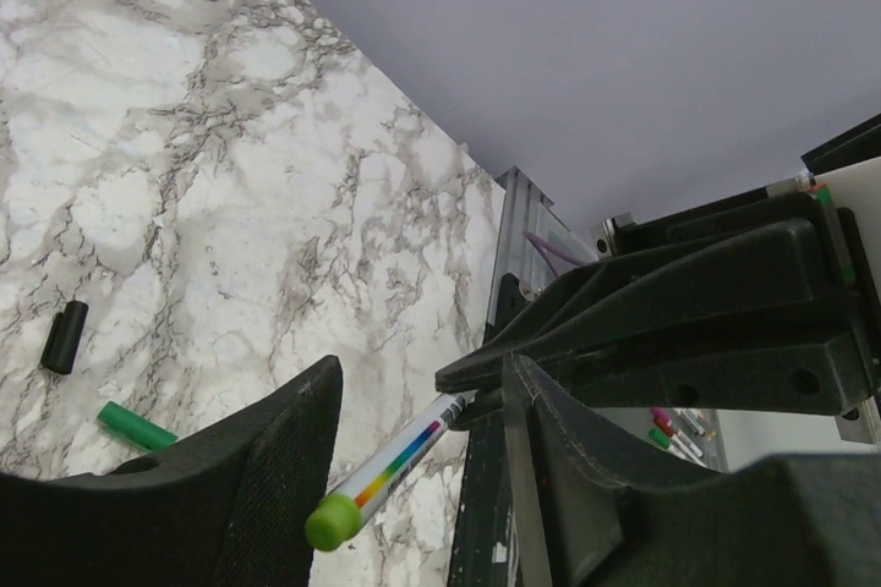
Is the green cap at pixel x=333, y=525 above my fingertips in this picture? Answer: no
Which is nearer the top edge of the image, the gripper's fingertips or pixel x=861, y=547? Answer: the gripper's fingertips
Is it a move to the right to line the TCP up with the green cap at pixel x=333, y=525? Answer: no
